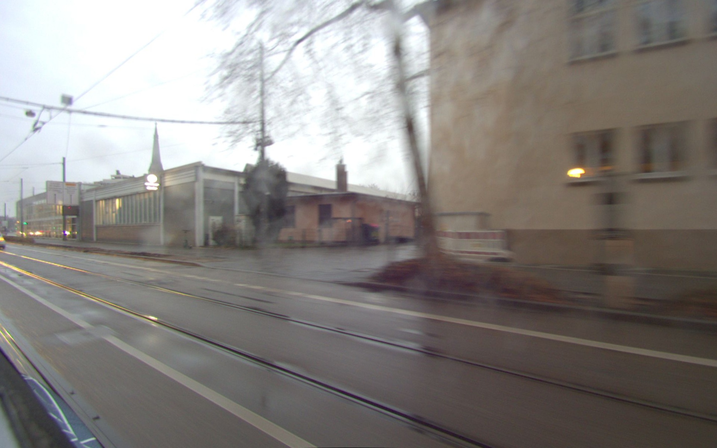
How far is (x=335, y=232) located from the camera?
25.0 m

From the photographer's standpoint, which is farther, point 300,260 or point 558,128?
point 300,260

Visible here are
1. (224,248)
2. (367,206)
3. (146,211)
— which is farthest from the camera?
(146,211)

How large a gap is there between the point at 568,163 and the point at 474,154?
9.09 metres

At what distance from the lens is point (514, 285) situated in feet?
23.9

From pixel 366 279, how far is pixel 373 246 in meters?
13.7

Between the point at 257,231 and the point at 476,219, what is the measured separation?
43.3 feet

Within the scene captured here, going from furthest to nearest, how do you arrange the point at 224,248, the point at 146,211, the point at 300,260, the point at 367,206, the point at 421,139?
the point at 146,211 > the point at 367,206 > the point at 224,248 > the point at 300,260 > the point at 421,139

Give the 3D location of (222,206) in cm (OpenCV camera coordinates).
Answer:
(-977, -116, 2787)

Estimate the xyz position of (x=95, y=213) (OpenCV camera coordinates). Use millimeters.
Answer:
(-28622, -959, 41419)

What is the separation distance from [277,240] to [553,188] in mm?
14983

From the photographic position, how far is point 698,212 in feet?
33.8

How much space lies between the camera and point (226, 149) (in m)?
12.2

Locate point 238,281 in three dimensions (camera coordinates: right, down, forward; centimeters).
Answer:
(-312, 157, 1017)

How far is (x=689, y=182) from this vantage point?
409 inches

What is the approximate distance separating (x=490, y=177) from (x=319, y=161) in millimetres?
11579

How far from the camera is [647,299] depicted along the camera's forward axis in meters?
6.73

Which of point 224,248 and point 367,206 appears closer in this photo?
point 224,248

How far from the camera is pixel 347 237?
77.0 ft

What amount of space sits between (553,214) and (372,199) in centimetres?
1628

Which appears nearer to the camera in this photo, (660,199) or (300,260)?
(660,199)

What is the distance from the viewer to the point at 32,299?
7900 mm

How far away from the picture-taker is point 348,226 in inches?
963
